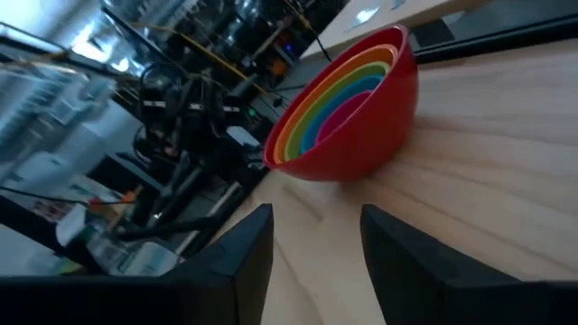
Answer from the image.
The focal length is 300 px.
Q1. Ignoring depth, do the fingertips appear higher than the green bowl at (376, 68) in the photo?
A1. No.

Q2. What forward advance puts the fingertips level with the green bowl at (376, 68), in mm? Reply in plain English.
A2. Projected onto the approach axis, the distance from the fingertips to the green bowl at (376, 68) comes to 330 mm.

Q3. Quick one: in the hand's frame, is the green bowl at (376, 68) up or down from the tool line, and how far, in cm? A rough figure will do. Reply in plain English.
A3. The up/down offset of the green bowl at (376, 68) from the tool axis, in the gripper frame, is 4 cm up.

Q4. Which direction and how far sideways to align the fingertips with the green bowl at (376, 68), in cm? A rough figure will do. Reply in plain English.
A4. In the left-right direction, the green bowl at (376, 68) is displaced from the claw by 11 cm right.

